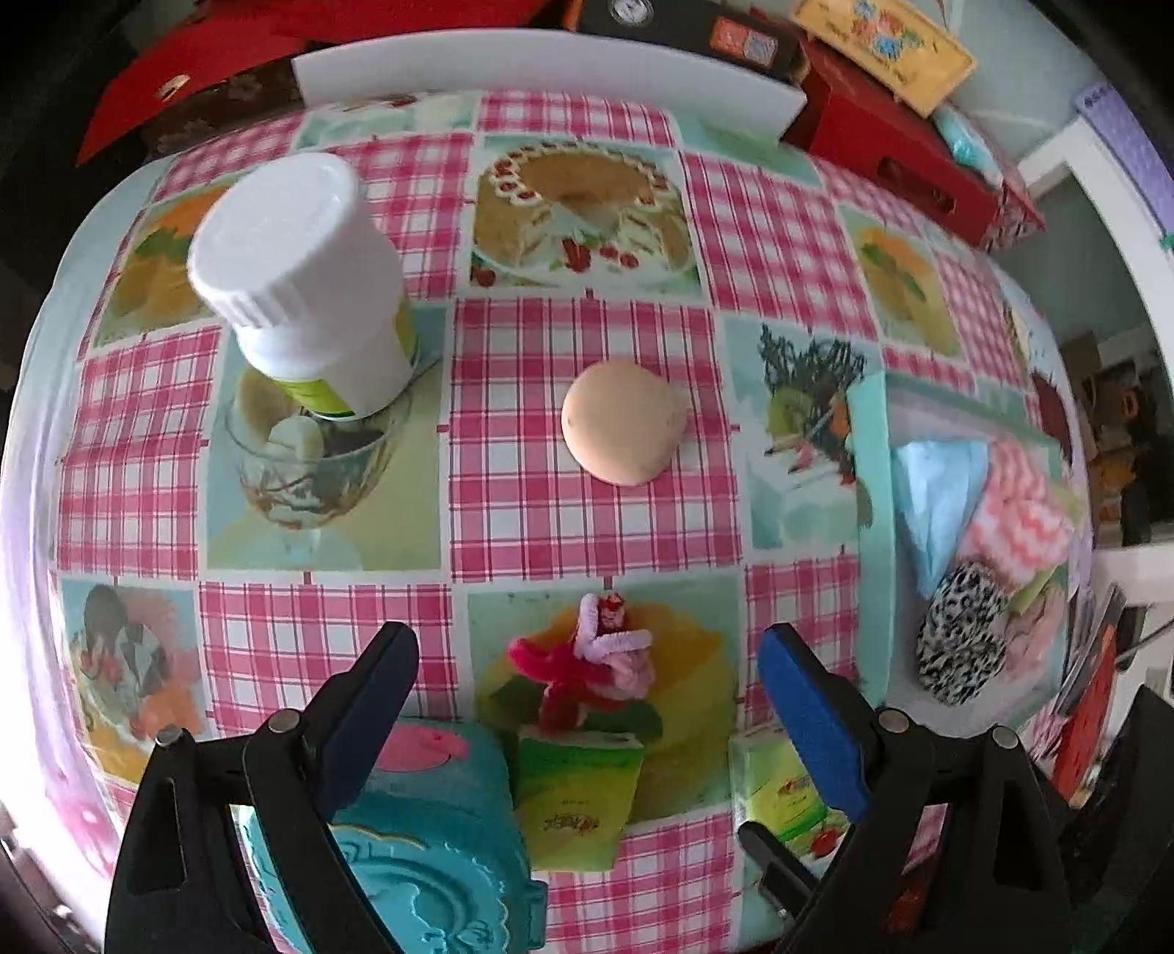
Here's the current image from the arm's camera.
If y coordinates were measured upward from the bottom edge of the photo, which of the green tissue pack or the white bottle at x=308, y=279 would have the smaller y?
the green tissue pack
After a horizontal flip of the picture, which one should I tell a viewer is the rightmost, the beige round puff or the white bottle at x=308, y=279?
the white bottle
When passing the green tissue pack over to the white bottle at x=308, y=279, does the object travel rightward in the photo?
no
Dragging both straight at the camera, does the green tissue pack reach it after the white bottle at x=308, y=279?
yes
